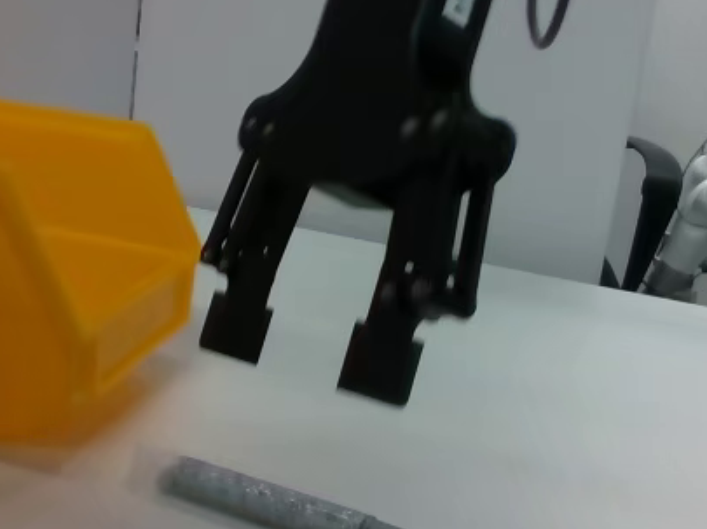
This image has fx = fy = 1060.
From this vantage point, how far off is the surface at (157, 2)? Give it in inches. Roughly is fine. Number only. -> 34
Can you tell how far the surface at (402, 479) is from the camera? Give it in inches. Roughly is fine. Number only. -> 18
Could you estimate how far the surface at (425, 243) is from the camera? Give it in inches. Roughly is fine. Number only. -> 13
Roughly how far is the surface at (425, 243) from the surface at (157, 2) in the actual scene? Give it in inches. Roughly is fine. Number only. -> 23
